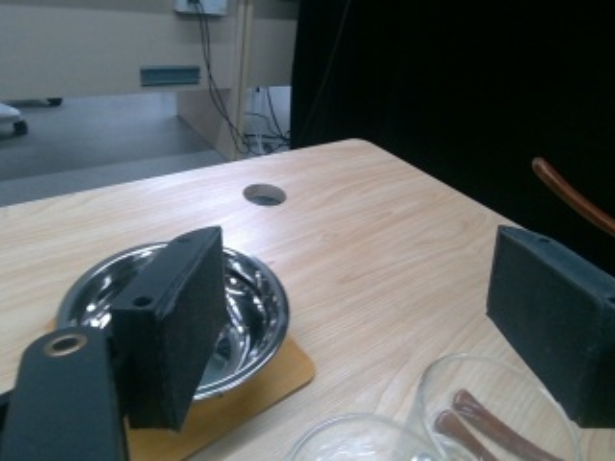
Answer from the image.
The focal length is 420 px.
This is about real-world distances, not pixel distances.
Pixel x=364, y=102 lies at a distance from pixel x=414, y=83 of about 20 centimeters.
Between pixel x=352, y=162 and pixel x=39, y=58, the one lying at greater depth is pixel x=39, y=58.
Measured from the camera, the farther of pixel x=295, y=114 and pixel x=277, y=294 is pixel x=295, y=114.
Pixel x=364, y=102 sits 158 centimeters from the camera.
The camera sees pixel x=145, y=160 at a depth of 167 centimeters.
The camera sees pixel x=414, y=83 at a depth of 145 centimeters.
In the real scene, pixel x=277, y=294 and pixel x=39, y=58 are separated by 131 centimeters, point to point.
